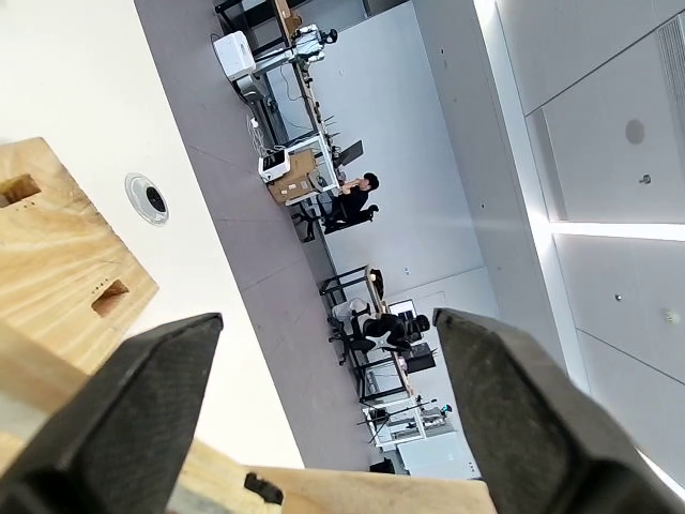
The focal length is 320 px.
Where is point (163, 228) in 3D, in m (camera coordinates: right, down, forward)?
(-0.169, -0.056, 0.318)

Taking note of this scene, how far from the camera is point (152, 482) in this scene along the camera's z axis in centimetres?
6.6

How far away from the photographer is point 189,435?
84 millimetres

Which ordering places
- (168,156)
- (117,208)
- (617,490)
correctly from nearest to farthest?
(617,490), (117,208), (168,156)

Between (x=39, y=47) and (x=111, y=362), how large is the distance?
1.043 feet

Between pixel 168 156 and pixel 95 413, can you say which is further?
pixel 168 156

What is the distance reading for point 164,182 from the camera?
0.34 meters

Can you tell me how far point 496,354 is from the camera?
0.221 ft

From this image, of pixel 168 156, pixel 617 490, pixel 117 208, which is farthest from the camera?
pixel 168 156

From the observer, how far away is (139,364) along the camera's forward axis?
0.206 feet

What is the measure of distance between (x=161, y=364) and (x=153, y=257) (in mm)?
264

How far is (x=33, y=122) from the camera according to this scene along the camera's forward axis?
0.22 metres

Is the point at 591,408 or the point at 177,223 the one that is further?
the point at 177,223

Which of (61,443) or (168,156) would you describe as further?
(168,156)

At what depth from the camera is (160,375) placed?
6.8 cm

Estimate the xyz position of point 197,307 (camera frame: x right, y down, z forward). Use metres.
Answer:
(-0.144, 0.023, 0.336)

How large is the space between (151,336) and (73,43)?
13.78 inches

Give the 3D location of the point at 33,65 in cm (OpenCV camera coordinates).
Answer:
(-22.0, -16.1, 23.0)

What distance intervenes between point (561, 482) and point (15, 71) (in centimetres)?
35.2

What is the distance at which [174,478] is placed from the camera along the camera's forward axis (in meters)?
0.08

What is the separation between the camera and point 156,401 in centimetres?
6.7

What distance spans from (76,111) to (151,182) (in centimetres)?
7.8
